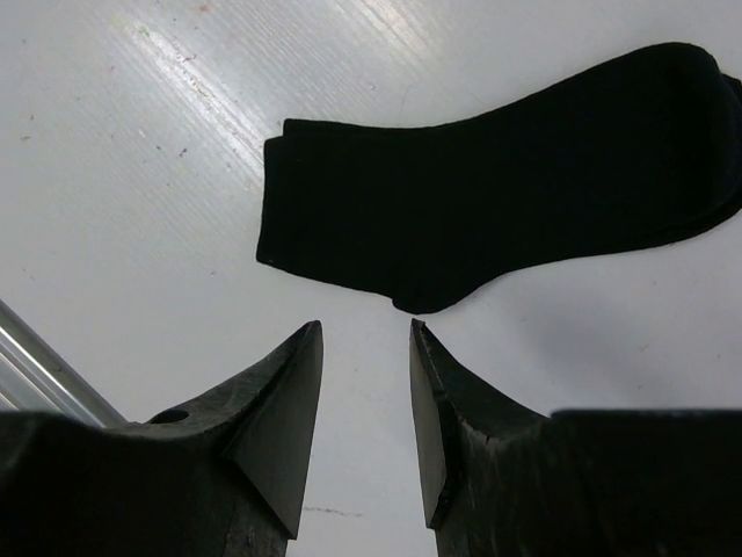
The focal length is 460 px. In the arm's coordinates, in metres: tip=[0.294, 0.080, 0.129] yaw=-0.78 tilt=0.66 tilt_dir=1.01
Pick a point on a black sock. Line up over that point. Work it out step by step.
Black sock: pixel (617, 159)
Where the gripper would land: (406, 261)
Error right in the image ≈ 0.106 m
Error up in the image ≈ 0.057 m
Image right, in the arm's axes = (cos(yaw), sin(yaw)) = (cos(-0.78), sin(-0.78)) = (0.711, -0.703)
Image up, in the arm's axes = (-sin(yaw), cos(yaw)) = (0.703, 0.711)
Move = error right × image right + error up × image up = 0.106 × (0.711, -0.703) + 0.057 × (0.703, 0.711) = (0.115, -0.034) m
New position = tip + move = (0.294, 0.080) + (0.115, -0.034) = (0.409, 0.046) m
Length of the move = √(0.115² + (-0.034)²) = 0.120 m
Lined up before the move (within 0.02 m)? 0.120 ≥ 0.02, so no
